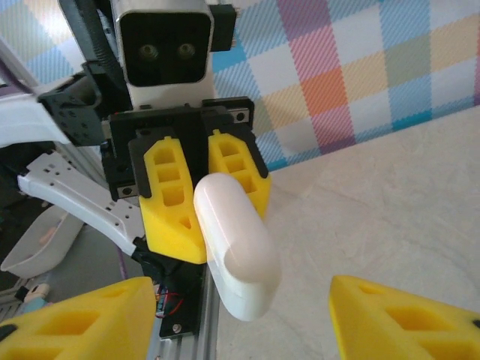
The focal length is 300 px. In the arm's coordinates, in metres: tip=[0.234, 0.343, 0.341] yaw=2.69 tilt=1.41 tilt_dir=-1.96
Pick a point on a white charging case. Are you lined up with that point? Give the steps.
White charging case: at (242, 254)
Where the gripper would land, going straight down: below the picture
Error right in the picture ~ 0.000 m
Error up in the picture ~ 0.017 m
Picture right, in the arm's axes = (cos(yaw), sin(yaw)) = (cos(2.69), sin(2.69)) = (-0.900, 0.436)
Picture up, in the arm's axes = (-sin(yaw), cos(yaw)) = (-0.436, -0.900)
Move = error right * picture right + error up * picture up = 0.000 * (-0.900, 0.436) + 0.017 * (-0.436, -0.900) = (-0.007, -0.015) m
Goal = tip + move = (0.234, 0.343) + (-0.007, -0.015) = (0.227, 0.328) m
Length of the move = sqrt((-0.007)**2 + (-0.015)**2) = 0.017 m
Lined up (within 0.02 m)? 0.017 < 0.02, so yes
